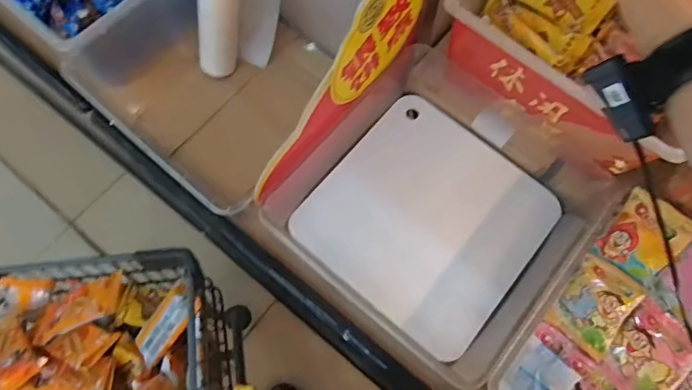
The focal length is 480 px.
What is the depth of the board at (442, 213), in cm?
60.6
